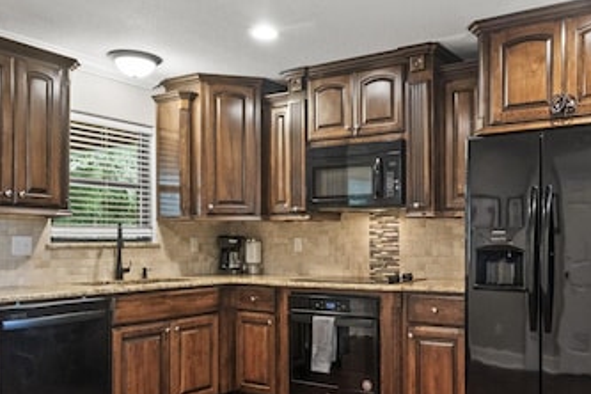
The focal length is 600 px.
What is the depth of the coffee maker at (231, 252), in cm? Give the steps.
Opposite edges: (231, 234), (231, 273)
Physical size ≈ 34.0 cm
Size in pixels = 273 − 234 = 39 px
Depth = focal length × physical size ÷ size in pixels = 600 × 34.0 ÷ 39 = 523.1 cm
